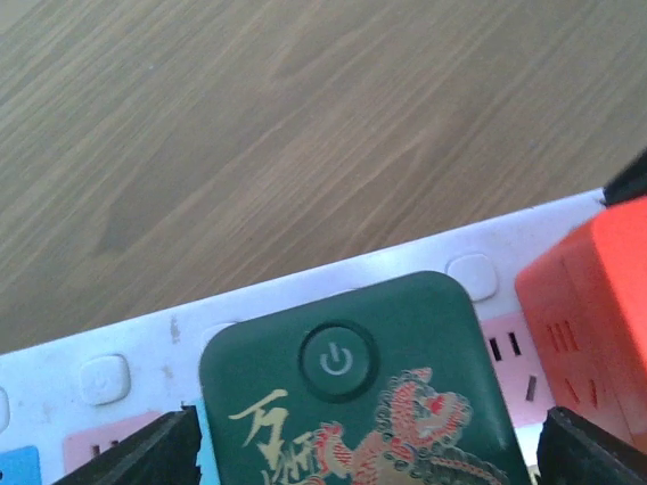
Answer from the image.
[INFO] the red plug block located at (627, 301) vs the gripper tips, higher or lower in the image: higher
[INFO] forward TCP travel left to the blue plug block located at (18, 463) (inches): 1.2
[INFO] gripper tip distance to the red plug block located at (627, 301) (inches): 2.3
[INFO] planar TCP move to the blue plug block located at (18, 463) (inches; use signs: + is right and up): (-4.4, -1.7)
